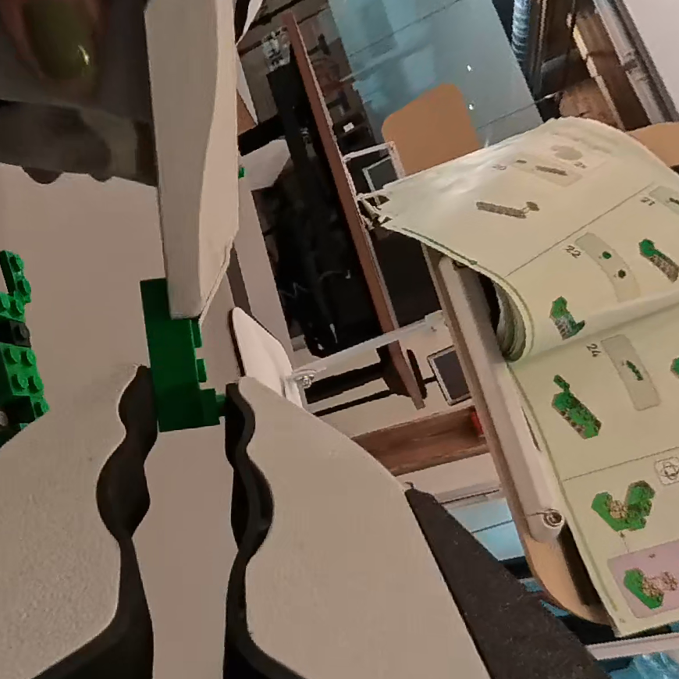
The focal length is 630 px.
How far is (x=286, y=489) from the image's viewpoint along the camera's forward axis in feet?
0.303

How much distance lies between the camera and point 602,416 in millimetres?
477

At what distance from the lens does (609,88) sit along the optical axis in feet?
15.018

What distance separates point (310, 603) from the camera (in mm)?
74

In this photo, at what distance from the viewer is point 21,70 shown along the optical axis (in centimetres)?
11.7

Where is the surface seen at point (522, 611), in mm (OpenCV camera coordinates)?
(21, 33, 79)

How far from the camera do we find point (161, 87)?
0.113 m

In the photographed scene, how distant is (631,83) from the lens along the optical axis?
14.620ft

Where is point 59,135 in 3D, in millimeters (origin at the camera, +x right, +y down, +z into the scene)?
(-70, -50, 150)

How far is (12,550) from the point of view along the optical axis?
0.235 feet

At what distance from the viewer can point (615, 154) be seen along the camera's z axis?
55.0 centimetres
